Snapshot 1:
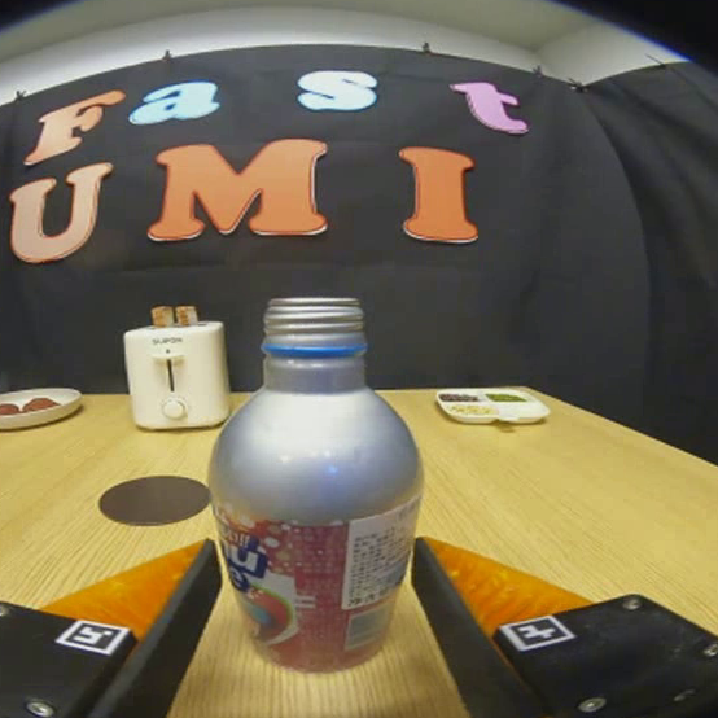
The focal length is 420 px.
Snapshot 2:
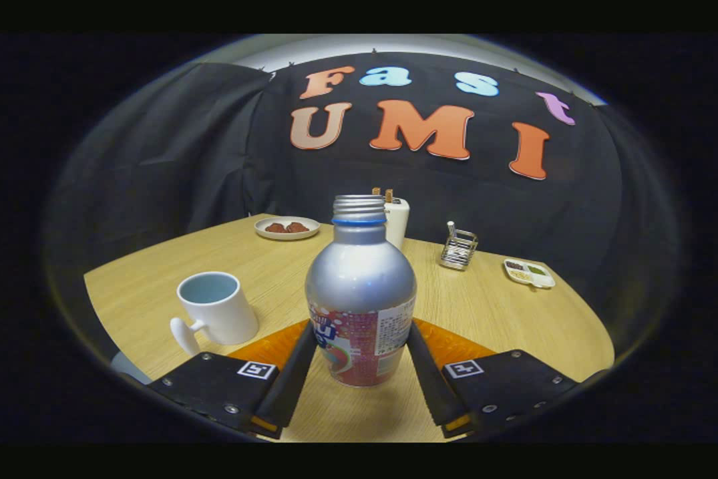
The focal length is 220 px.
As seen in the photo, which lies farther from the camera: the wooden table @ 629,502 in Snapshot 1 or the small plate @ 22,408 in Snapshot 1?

The small plate is the more distant one.

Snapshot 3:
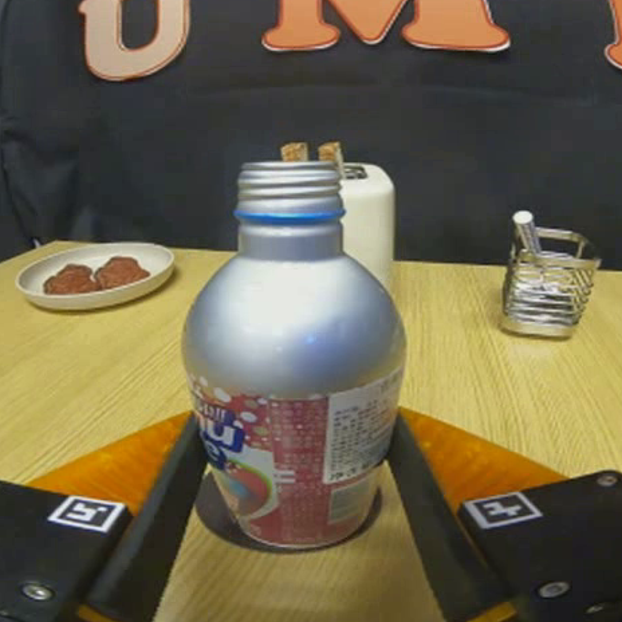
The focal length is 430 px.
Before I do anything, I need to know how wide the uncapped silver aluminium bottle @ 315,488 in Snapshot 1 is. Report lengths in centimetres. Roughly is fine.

Maybe 6 centimeters.

